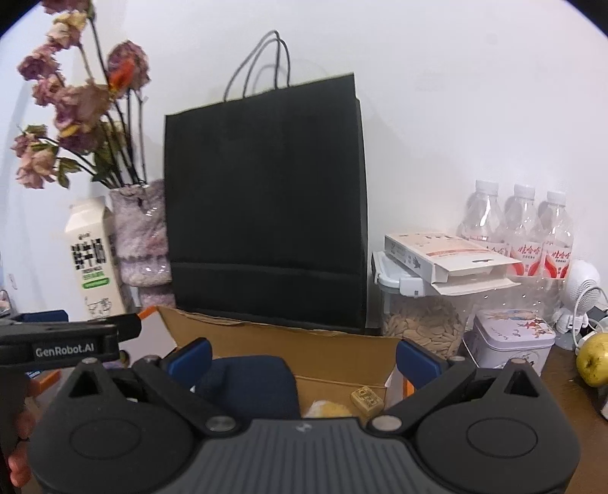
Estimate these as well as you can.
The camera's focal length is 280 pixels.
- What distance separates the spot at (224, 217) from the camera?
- ~30.9 centimetres
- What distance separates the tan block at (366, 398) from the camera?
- ~26.6 centimetres
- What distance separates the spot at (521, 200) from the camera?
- ~29.0 centimetres
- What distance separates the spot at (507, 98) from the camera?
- ~25.8 centimetres
